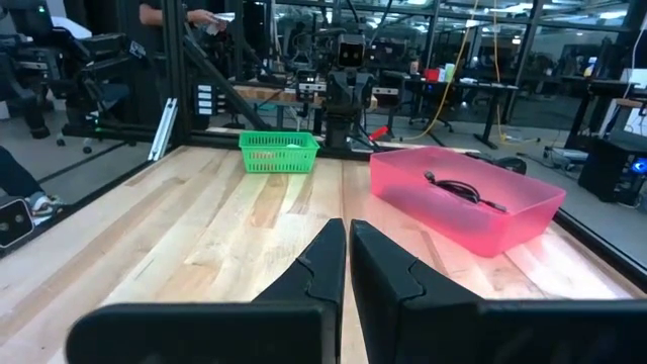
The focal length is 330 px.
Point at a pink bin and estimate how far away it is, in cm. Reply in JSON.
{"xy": [488, 231], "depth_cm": 40.5}
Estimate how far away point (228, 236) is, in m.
0.42
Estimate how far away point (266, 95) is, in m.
1.71
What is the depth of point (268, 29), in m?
2.21
